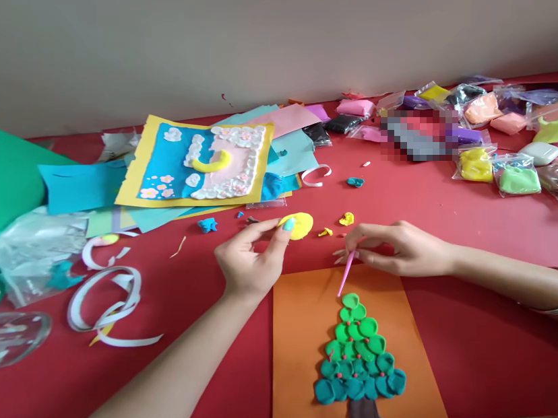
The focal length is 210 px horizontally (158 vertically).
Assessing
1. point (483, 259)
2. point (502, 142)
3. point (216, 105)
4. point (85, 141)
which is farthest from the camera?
point (85, 141)

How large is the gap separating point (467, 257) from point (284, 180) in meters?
0.284

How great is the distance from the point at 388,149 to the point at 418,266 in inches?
10.82

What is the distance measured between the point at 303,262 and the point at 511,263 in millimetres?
220

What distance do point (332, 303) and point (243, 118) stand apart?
475 millimetres

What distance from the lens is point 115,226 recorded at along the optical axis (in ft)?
1.391

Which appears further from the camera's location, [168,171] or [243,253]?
[168,171]

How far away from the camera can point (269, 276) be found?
9.15 inches

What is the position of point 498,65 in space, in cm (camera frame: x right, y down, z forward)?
(42.7, -38.6, 30.7)

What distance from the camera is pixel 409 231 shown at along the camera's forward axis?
0.172 m

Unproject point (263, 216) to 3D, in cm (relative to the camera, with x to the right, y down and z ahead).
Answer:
(-1.9, 1.6, 34.3)

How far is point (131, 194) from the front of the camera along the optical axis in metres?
0.417

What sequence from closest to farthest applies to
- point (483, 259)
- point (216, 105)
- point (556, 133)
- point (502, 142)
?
point (483, 259)
point (556, 133)
point (502, 142)
point (216, 105)

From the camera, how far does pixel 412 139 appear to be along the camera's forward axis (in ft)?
1.031

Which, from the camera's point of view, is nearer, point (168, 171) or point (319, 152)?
point (319, 152)

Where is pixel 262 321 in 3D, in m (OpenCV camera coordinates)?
(-0.015, 0.165, 0.259)

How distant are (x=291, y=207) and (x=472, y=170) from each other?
0.277 m

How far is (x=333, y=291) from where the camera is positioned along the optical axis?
243 mm

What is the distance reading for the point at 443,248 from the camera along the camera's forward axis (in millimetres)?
162

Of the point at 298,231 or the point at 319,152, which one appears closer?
the point at 298,231

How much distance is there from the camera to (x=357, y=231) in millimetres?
196

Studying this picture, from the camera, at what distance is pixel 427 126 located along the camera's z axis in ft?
0.964

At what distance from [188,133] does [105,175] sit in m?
0.173
